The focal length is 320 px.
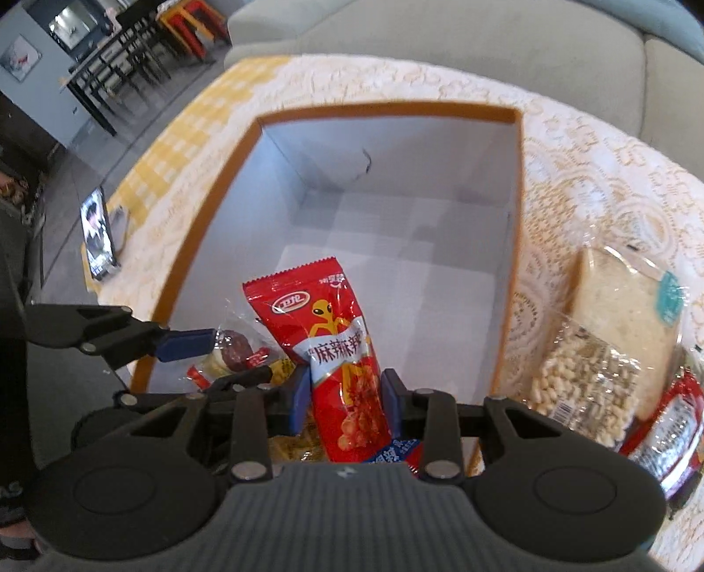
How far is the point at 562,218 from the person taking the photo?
24.2cm

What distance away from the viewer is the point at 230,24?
666 millimetres

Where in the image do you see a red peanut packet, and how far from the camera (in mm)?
(339, 352), 147 mm

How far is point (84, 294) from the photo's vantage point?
50.00 inches

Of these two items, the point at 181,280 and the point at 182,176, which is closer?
the point at 181,280

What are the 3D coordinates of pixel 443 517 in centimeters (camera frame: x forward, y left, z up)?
(4.3, -1.6, -3.5)

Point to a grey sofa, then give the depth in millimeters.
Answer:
(440, 39), 402 millimeters

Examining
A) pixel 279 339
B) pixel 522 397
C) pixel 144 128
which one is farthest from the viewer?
pixel 144 128

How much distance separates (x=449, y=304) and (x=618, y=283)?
14.0 cm

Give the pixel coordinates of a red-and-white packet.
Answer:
(669, 431)

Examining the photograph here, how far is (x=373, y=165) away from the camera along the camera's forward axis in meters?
0.269

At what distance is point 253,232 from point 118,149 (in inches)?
98.35

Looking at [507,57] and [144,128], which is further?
[144,128]

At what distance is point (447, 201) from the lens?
0.280m

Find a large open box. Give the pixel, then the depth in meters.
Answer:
(440, 271), 0.262 meters

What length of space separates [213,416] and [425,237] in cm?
23.7

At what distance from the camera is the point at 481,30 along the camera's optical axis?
0.378 m

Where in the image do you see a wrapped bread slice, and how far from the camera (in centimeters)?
(624,303), 17.8 centimeters

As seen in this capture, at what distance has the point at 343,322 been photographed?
0.156m

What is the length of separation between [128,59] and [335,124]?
11.711 ft

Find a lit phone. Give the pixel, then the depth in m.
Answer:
[98, 232], 0.423 m

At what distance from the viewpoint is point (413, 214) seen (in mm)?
288

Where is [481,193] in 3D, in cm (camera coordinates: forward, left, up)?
(25.5, -11.4, 8.8)
